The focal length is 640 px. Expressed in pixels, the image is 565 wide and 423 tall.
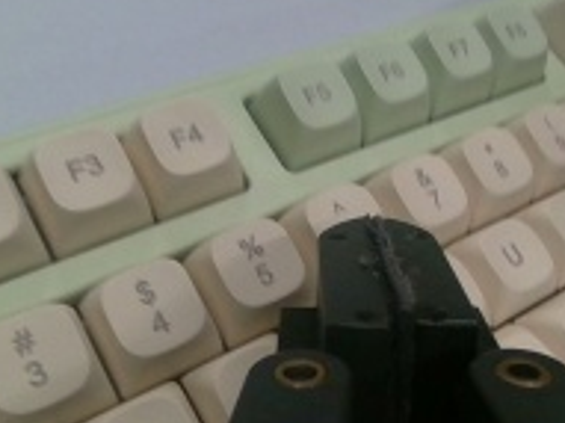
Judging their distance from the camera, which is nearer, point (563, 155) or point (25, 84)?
point (563, 155)

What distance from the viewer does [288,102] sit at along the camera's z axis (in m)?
0.126

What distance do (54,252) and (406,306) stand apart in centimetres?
6.2

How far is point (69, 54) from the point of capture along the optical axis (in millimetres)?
179

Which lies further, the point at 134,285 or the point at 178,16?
the point at 178,16

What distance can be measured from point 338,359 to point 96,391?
0.134 feet

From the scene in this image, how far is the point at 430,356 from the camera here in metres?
0.074

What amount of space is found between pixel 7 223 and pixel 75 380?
27mm

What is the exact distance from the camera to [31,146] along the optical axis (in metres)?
0.110

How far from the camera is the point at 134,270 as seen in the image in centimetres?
10.2

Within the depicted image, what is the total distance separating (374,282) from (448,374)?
1.6cm

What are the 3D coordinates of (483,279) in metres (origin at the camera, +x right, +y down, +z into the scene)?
(0.037, 0.013, 0.118)

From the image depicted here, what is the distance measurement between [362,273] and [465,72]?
0.074 metres

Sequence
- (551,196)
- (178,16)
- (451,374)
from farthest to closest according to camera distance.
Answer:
(178,16)
(551,196)
(451,374)

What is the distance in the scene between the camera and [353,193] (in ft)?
0.389

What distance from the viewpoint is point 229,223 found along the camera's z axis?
4.67 inches

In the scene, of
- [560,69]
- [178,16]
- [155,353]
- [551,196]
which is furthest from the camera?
[178,16]

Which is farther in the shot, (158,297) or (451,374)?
(158,297)

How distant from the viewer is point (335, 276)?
0.281 ft

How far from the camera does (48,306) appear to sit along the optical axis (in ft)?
0.315

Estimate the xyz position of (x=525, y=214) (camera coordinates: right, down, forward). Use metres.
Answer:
(0.049, 0.001, 0.129)

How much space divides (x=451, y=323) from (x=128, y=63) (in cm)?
13.4

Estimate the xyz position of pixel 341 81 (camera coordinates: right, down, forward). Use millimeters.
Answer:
(12, -26, 131)
